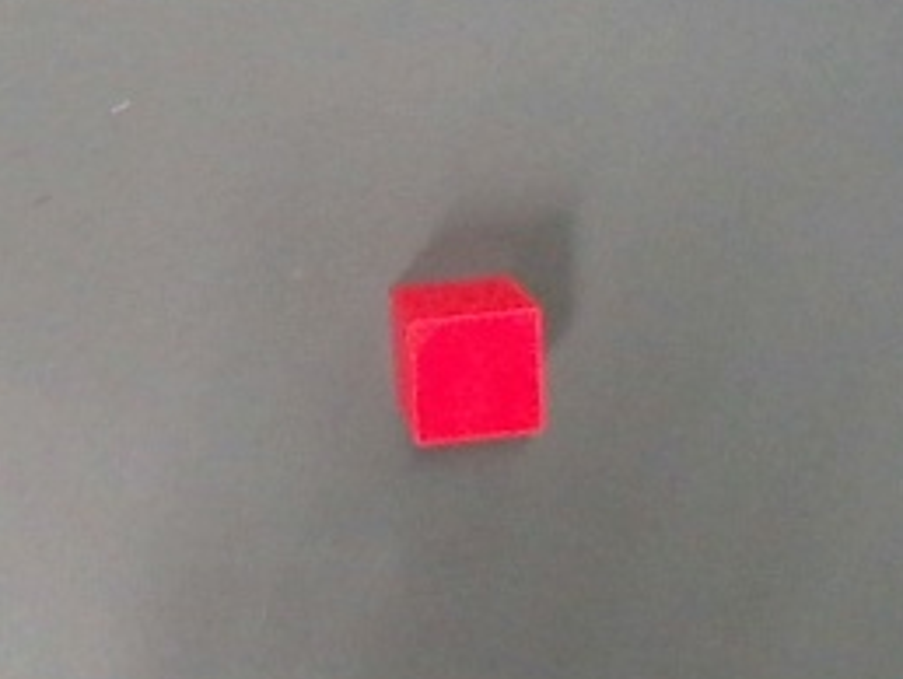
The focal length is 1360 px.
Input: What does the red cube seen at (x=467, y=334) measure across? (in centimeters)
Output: 3.7
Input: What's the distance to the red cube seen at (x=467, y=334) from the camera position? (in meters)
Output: 0.351
